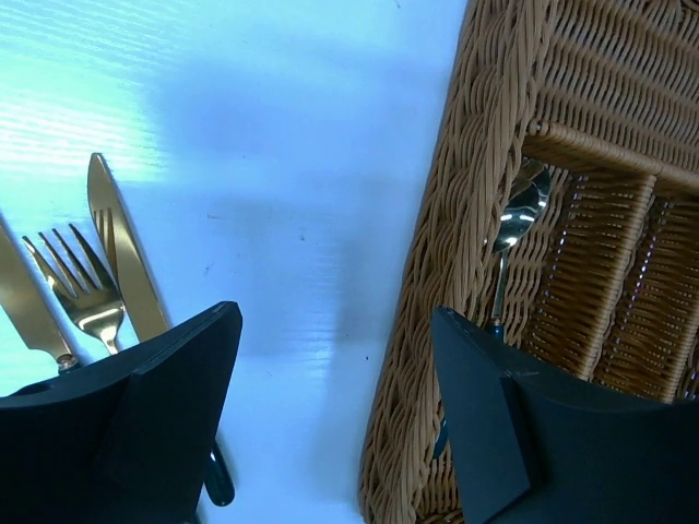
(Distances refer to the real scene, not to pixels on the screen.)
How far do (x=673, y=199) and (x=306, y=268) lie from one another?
0.252 m

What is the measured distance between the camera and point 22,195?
0.579 feet

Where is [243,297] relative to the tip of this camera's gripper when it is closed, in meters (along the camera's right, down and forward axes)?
(-0.049, 0.000, 0.072)

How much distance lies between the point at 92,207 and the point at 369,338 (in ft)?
0.518

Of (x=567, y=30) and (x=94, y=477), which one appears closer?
(x=94, y=477)

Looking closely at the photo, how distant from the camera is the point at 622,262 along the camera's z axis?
0.755 feet

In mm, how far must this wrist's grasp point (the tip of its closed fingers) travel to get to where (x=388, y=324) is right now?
113

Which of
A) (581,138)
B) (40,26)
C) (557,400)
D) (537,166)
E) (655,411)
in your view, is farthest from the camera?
(537,166)

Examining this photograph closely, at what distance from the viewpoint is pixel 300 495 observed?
268 millimetres

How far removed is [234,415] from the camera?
0.237m

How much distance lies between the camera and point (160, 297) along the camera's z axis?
0.207 m

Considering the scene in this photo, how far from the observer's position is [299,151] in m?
0.212

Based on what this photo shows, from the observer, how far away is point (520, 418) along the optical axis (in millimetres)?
73

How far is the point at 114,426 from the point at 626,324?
337mm

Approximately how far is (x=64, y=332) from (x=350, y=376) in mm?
149

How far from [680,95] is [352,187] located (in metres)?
0.237

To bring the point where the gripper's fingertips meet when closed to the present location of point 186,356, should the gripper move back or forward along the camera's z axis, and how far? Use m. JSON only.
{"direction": "back", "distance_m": 0.045}

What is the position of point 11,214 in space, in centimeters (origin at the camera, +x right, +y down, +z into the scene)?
(-14.1, -2.1, 17.7)

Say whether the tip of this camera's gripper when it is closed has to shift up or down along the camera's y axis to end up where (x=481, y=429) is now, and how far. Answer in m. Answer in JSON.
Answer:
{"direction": "down", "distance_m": 0.020}

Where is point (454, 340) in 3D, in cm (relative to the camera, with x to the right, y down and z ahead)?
(2.9, 2.0, 11.7)

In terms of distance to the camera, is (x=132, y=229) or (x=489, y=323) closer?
(x=132, y=229)

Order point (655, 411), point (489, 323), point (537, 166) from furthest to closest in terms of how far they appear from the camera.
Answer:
point (489, 323) → point (537, 166) → point (655, 411)

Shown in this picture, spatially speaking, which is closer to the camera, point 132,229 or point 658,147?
point 132,229

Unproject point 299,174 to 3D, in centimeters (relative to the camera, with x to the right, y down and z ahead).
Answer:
(-2.5, -4.6, 21.5)

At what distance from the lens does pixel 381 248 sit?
0.795 feet

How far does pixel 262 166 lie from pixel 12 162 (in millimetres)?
101

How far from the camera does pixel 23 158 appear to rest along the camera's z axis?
0.173m
